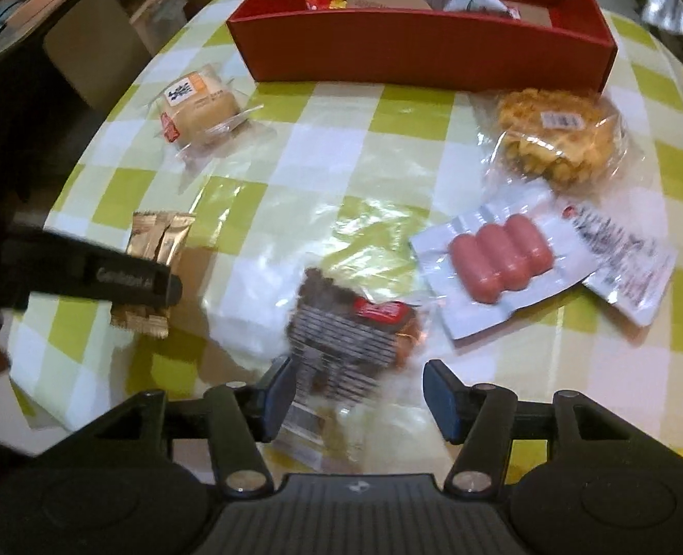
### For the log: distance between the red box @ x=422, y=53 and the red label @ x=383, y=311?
Approximately 185 millimetres.

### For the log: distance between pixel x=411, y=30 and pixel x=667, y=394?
Approximately 282 millimetres.

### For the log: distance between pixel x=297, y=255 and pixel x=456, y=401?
Approximately 156 millimetres.

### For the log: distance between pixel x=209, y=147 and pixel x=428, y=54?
Approximately 179 millimetres.

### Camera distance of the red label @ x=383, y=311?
I'd say 195 millimetres.

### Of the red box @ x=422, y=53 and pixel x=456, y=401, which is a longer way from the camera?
Looks like the red box @ x=422, y=53.

